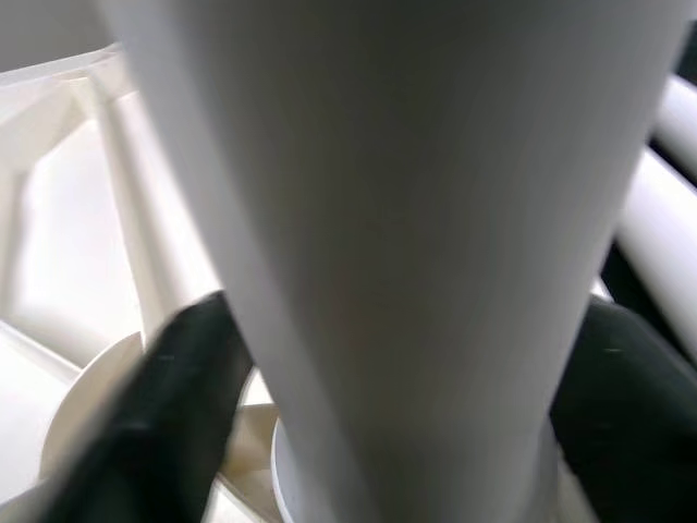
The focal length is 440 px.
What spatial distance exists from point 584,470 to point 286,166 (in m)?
0.063

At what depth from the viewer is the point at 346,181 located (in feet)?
0.148

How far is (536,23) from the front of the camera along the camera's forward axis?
3.8 cm

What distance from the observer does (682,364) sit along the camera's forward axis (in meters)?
0.065

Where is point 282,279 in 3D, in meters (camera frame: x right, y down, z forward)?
(-0.008, 0.003, 0.055)

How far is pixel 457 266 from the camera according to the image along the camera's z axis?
4.8cm

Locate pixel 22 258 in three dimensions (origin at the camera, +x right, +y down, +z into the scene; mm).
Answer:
(-169, 1, 227)

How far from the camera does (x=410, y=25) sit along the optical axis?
0.038m

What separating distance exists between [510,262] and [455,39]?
2.4 centimetres

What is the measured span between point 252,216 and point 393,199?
18 mm

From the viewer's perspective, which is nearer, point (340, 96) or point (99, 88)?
point (340, 96)

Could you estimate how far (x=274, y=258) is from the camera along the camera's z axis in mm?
54

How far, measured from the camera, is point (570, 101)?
43mm

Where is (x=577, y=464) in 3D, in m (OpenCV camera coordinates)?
(0.036, 0.032, 0.067)

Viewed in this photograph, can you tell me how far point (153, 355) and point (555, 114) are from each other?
0.063 meters

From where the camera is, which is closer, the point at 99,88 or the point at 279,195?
the point at 279,195

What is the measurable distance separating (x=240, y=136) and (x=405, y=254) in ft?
0.075

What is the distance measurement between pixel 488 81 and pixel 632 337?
49mm

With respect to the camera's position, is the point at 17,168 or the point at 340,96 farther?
the point at 17,168

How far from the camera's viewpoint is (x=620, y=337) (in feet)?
0.218

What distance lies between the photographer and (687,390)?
0.061 metres
